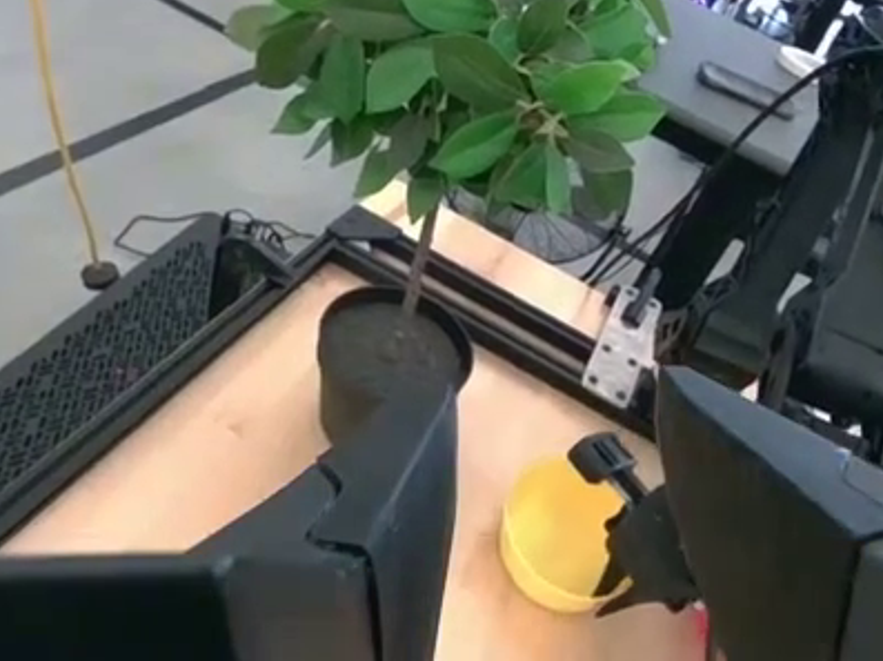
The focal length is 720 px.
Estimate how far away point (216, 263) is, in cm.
67.9
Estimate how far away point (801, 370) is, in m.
0.416
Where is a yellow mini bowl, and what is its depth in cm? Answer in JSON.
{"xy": [559, 508], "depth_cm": 57.6}
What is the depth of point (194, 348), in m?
0.585
